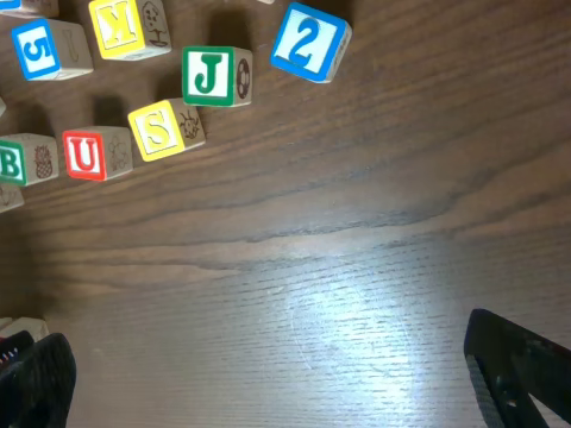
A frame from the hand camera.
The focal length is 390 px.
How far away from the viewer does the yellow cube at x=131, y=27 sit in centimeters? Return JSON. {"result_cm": 20.7}
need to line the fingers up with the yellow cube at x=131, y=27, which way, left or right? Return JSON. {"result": "left"}
